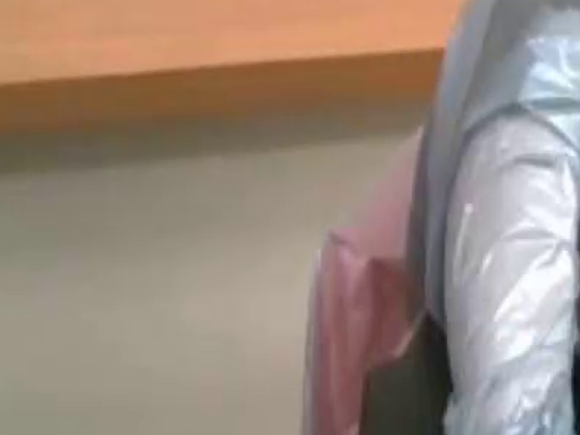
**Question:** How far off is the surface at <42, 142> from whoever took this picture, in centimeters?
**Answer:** 28.4 cm

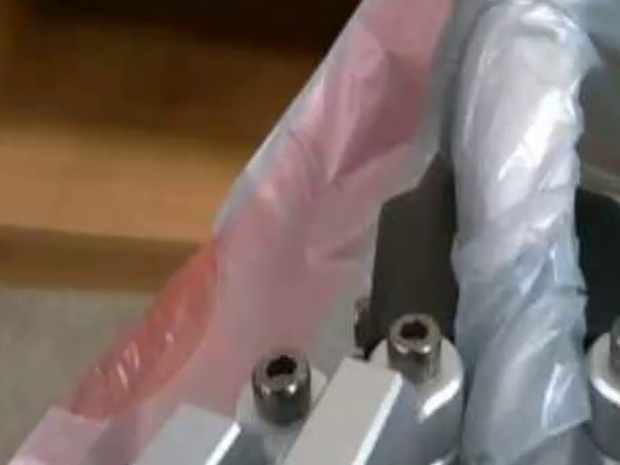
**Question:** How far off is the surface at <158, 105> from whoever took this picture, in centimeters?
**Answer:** 59.5 cm

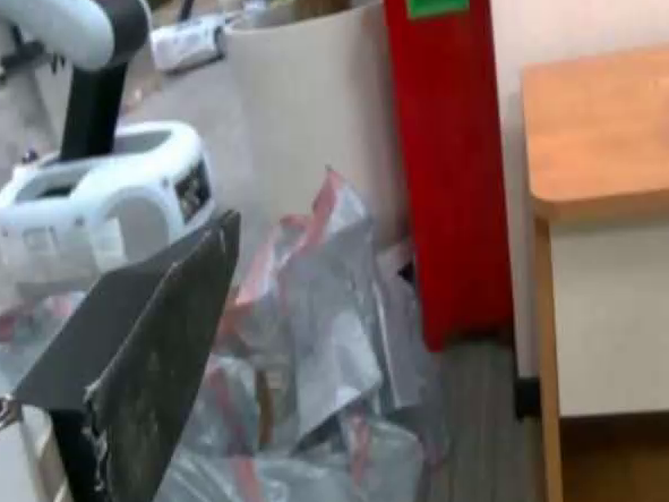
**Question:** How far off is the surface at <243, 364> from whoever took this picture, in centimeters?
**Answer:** 89.5 cm

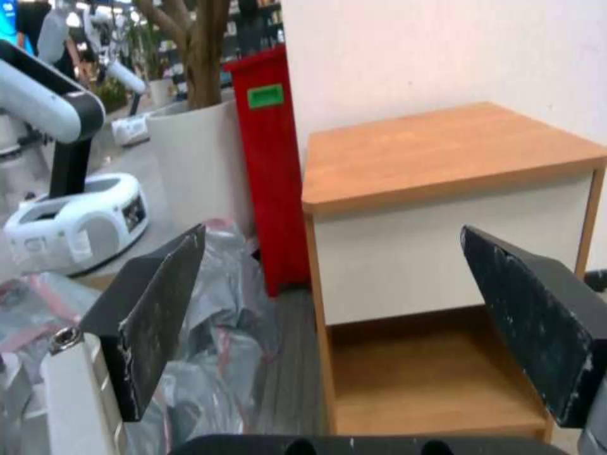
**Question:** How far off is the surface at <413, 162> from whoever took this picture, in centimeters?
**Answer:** 45.1 cm

